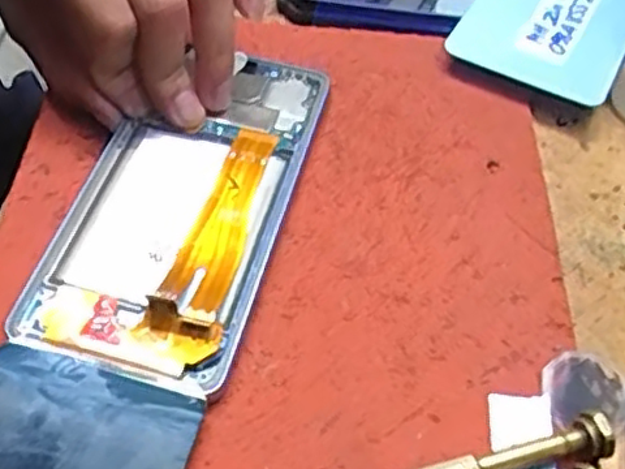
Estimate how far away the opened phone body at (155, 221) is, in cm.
29.4
